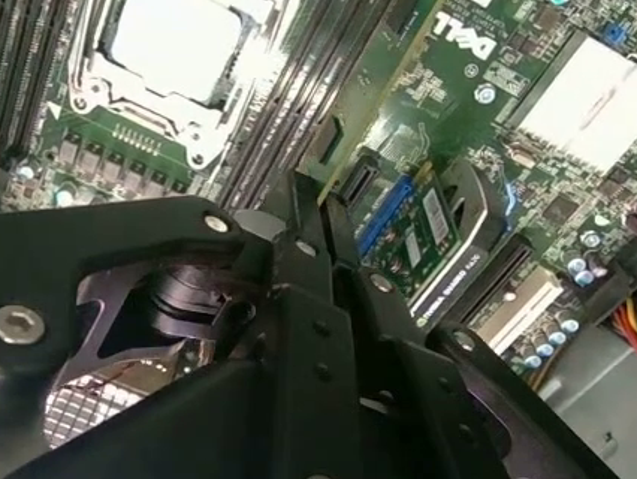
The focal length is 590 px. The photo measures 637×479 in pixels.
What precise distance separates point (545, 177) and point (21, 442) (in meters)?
0.24

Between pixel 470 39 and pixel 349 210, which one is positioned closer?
pixel 470 39

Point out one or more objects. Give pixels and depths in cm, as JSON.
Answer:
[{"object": "socket", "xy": [171, 29], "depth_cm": 22.6}]

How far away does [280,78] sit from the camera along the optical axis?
0.794 feet

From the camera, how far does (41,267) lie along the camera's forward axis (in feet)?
0.26

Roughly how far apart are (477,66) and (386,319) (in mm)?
156

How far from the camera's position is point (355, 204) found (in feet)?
0.88

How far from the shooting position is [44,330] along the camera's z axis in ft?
0.23

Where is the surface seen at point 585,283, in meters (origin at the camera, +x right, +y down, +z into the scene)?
(0.124, 0.021, 0.286)

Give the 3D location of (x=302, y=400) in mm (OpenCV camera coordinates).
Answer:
(-2, 21, 75)

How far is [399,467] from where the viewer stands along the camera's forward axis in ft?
0.27

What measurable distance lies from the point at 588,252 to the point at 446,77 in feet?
0.36

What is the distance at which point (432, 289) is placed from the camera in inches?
8.35

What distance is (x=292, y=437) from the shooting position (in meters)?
0.07

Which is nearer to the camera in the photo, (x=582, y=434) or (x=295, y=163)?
(x=295, y=163)

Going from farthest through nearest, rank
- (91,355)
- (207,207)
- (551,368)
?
(551,368) > (207,207) > (91,355)

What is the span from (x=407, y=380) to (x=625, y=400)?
21.9 cm

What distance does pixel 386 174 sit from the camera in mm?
266
